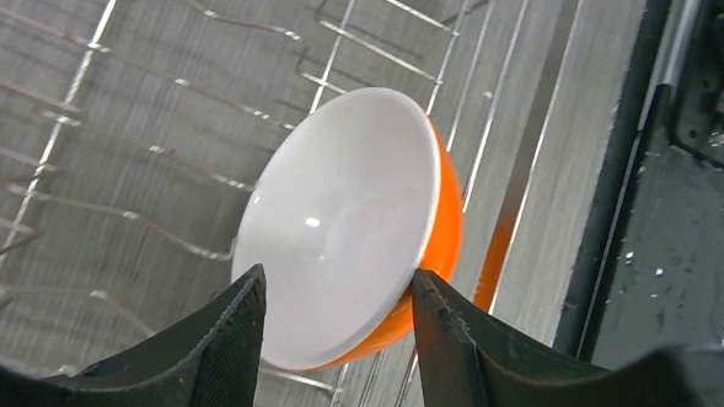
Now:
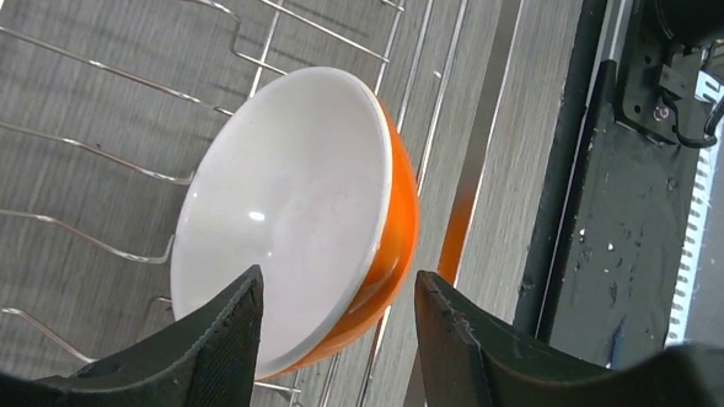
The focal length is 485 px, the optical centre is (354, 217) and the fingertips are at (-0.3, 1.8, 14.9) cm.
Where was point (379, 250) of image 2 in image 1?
[423, 255]
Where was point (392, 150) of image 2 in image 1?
[441, 165]
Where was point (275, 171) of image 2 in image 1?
[331, 182]
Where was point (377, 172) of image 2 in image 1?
[426, 185]
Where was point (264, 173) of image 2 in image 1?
[320, 183]
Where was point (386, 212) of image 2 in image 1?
[431, 221]
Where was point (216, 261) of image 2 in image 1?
[273, 262]
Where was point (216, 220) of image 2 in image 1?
[275, 224]
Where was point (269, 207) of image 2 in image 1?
[324, 214]
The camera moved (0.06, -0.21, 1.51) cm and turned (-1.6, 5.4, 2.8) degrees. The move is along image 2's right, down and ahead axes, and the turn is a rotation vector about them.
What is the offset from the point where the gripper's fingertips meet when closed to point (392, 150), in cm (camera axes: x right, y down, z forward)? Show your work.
In image 1: (441, 165)
Lens distortion: small
With the camera's turn undone = (441, 165) rotated by (1.6, -5.4, -2.8) degrees = (392, 149)
Shift in y = 149 − 150 = -1 px, too small to triangulate
Depth by eye ≈ 15.3 cm
Right of the camera = (x − centre x) × depth ÷ focal length = (392 − 354) × 15.3 ÷ 485 = 1.2 cm
Down from the camera = (y − centre y) × depth ÷ focal length = (150 − 217) × 15.3 ÷ 485 = -2.1 cm
Offset = (right, down, depth) − fingertips = (1.2, -2.1, 15.3) − (-0.3, 1.8, 14.9) = (1.5, -3.9, 0.4) cm
Is that point where the fingertips would close? no
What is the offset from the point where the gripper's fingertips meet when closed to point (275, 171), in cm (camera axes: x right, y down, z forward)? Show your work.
In image 1: (331, 182)
Lens distortion: small
With the camera's turn undone = (331, 182) rotated by (1.6, -5.4, -2.8) degrees = (283, 170)
Shift in x = 283 − 275 = 8 px, too small to triangulate
Depth by eye ≈ 20.5 cm
Right of the camera = (x − centre x) × depth ÷ focal length = (275 − 354) × 20.5 ÷ 485 = -3.3 cm
Down from the camera = (y − centre y) × depth ÷ focal length = (171 − 217) × 20.5 ÷ 485 = -1.9 cm
Offset = (right, down, depth) − fingertips = (-3.3, -1.9, 20.5) − (-0.3, 1.8, 14.9) = (-3.0, -3.7, 5.6) cm
Is that point where the fingertips would close? no
